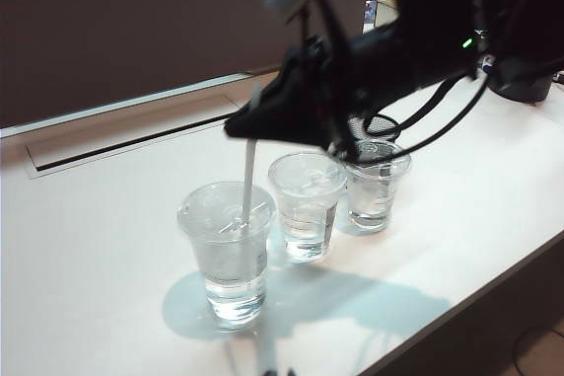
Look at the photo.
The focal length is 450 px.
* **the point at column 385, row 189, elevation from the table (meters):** 0.082
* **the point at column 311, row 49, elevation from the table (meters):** 0.304
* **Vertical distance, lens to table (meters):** 0.440
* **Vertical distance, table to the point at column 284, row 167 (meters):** 0.125
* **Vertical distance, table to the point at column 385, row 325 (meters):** 0.000
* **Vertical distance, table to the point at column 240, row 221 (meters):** 0.143
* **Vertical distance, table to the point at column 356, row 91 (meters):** 0.289
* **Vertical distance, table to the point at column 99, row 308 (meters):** 0.000
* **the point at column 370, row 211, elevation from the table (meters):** 0.038
